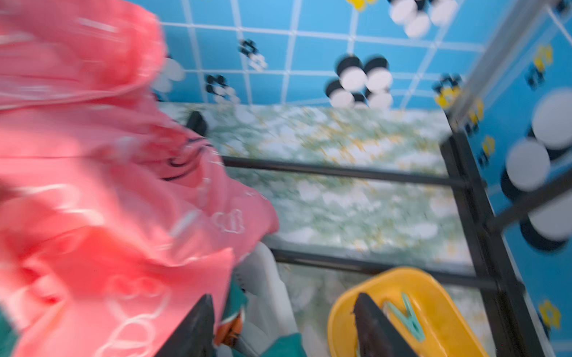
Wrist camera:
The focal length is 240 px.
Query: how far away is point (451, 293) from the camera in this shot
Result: 37.4cm
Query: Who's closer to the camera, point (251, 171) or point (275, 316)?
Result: point (275, 316)
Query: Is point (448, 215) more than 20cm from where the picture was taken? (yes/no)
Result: yes
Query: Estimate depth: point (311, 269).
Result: 39.3cm
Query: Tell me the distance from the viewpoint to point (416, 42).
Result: 48.5cm
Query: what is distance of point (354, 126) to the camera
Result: 54.3cm
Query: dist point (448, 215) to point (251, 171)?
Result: 36.0cm
